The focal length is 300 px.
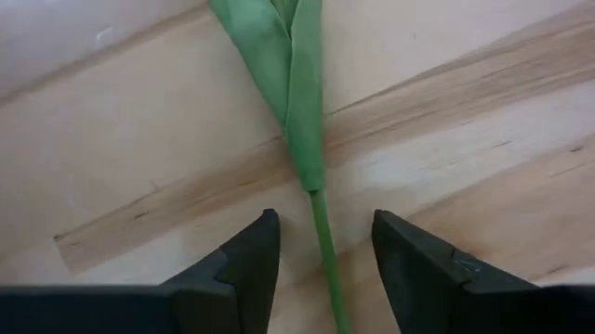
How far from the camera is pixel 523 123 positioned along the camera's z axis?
0.105 m

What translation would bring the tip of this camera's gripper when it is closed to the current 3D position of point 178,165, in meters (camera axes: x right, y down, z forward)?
(-0.055, -0.021, 0.001)

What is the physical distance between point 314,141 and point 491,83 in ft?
0.217

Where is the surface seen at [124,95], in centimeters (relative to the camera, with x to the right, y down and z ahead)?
(-6.5, -2.8, 11.0)

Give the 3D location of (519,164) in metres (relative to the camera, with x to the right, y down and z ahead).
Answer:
(0.078, -0.002, 0.106)

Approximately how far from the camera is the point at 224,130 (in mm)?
110

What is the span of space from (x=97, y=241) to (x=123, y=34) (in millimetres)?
78

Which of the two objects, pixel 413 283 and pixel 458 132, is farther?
pixel 458 132

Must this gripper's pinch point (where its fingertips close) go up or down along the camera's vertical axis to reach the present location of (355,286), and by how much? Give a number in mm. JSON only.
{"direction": "down", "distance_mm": 24}

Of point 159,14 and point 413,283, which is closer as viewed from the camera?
point 413,283

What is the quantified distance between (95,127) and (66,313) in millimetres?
96

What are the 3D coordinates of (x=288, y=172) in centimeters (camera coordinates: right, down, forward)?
(-0.4, 0.1, 10.9)

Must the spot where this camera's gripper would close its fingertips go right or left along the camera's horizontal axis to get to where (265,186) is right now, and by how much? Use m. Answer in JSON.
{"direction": "left", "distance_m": 0.023}

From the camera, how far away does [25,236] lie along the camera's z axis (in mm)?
115

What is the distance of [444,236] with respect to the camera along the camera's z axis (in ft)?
0.355

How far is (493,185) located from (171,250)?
0.120 meters

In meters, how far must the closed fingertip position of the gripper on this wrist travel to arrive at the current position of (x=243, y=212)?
0.031

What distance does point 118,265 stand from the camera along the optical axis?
114 millimetres

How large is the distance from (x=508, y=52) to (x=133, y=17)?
0.441 feet

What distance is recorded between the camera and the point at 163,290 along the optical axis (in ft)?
0.114

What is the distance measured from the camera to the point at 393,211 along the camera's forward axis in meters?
0.109

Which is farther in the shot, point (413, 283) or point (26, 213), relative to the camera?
point (26, 213)

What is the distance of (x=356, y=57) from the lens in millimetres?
106

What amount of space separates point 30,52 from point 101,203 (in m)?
0.062

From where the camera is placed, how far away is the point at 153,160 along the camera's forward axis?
11.1 centimetres
